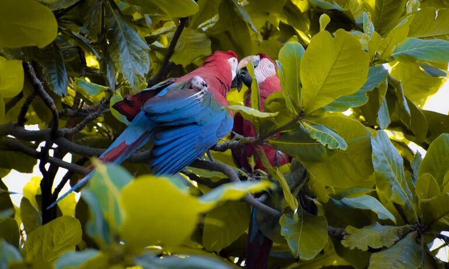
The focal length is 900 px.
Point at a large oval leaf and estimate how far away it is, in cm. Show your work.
Position in the image: (332, 68)
Edge pixels: (304, 110), (353, 36)
Apparent span = √((353 - 304)² + (110 - 36)²) = 89 px
True span ≈ 27.6 cm
Depth = focal length × true span / apparent span = 900 × 27.6 / 89 = 279.1 cm
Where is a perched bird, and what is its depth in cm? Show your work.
Position in the image: (176, 117)
Edge pixels: (51, 206), (236, 71)
Apparent span = √((236 - 51)² + (206 - 71)²) = 229 px
True span ≈ 85.5 cm
Depth = focal length × true span / apparent span = 900 × 85.5 / 229 = 336.0 cm
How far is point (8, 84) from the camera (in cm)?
298.2
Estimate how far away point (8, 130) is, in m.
3.202
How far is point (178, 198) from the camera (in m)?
1.826
